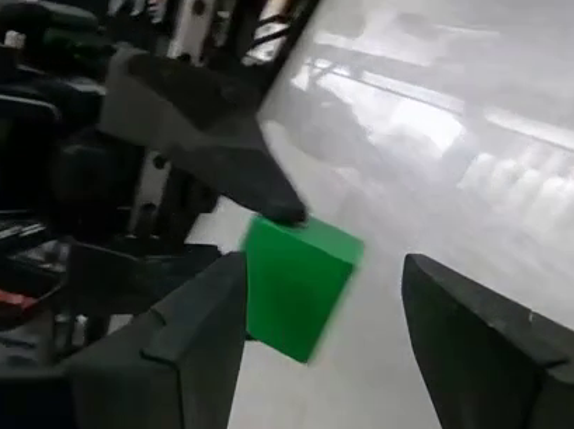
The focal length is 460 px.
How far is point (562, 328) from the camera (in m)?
0.07
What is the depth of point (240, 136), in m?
0.15
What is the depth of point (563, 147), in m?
0.25
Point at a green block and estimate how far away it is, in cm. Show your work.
Location: (302, 258)
Edge pixels: (257, 338), (316, 220)
Apparent size = sqrt((316 - 257)^2 + (338 - 220)^2) = 132 px
Real size: about 3.9 cm
Distance from the camera = focal length * real size / apparent size = 460 * 3.9 / 132 = 13.6 cm
